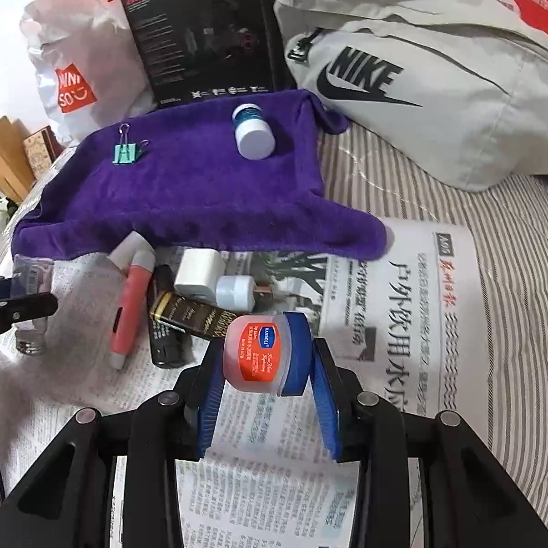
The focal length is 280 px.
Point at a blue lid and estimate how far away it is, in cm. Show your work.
Position in the image: (301, 341)
Edge pixels: (295, 396), (299, 312)
Apparent size = sqrt((299 - 295)^2 + (396 - 312)^2) = 84 px
Actual size ≈ 3.5 cm
Distance from the camera = focal length * actual size / apparent size = 280 * 3.5 / 84 = 11.7 cm
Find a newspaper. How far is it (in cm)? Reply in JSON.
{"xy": [266, 489], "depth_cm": 11.2}
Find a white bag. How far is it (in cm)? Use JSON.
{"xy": [112, 81], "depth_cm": 31.2}
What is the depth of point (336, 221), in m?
0.173
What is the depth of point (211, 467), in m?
0.119
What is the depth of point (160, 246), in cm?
22.4
